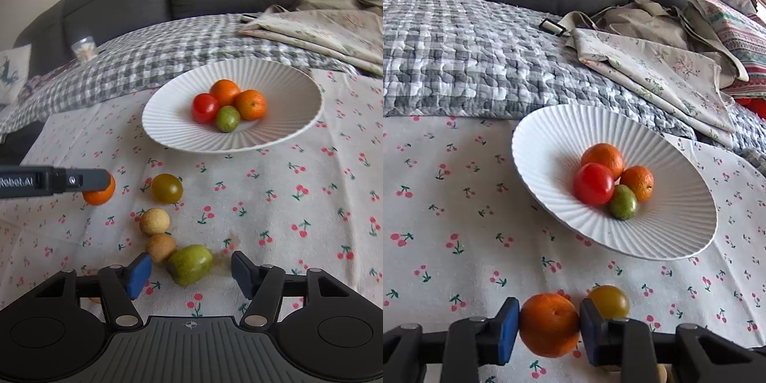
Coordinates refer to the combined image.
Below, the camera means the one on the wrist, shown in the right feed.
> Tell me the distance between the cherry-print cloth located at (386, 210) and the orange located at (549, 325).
approximately 17.4 centimetres
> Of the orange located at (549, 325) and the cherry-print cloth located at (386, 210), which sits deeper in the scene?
the cherry-print cloth
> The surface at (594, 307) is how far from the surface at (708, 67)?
approximately 60.8 centimetres
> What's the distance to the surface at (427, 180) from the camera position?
approximately 25.4 centimetres
